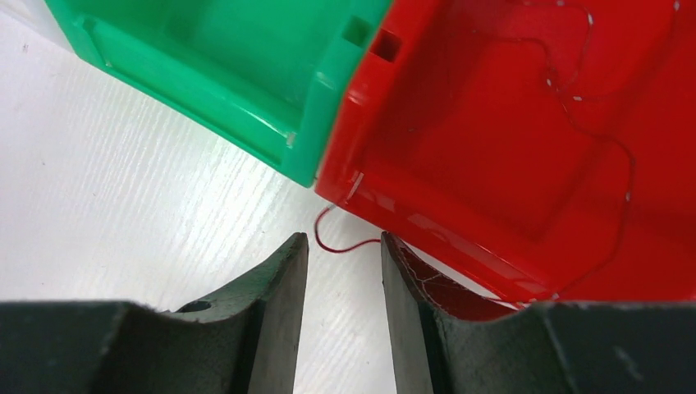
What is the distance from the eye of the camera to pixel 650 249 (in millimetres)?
169

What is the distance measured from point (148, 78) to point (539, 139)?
0.18 meters

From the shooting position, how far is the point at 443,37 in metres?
0.17

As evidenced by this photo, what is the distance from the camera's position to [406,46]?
0.10 metres

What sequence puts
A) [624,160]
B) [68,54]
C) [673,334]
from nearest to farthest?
[673,334] < [624,160] < [68,54]

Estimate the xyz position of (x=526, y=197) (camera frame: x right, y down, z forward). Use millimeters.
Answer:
(88, 0, 173)

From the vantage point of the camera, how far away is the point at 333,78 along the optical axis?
0.332ft

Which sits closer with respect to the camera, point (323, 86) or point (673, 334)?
point (673, 334)

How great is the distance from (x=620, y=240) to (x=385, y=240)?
0.12m

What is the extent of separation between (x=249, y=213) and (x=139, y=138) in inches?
2.90

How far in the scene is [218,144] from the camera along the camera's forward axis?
18.8cm

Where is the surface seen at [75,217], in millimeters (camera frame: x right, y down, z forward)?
(-158, 11, 206)

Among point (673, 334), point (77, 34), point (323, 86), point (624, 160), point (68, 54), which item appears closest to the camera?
point (673, 334)

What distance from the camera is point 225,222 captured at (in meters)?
0.20

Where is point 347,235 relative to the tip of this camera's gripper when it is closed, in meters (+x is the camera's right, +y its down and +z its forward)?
(0.002, 0.003, 0.038)

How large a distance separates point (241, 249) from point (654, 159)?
0.21 m

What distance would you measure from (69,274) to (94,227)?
0.119 feet

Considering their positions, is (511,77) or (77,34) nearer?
(77,34)

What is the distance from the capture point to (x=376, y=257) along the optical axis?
188 mm

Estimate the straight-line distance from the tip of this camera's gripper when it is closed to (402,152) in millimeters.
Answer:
56

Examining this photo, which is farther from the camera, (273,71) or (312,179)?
(273,71)

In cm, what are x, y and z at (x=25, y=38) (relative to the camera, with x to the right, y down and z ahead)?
(-17.5, -8.7, 19.2)

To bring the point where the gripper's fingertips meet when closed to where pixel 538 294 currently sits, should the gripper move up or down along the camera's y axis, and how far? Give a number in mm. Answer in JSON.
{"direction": "down", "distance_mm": 21}

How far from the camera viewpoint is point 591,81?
16.1 cm

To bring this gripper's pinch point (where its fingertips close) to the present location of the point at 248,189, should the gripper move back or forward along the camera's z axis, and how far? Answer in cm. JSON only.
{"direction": "forward", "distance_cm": 4.1}

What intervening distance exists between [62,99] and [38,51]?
28 mm

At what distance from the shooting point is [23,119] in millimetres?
200
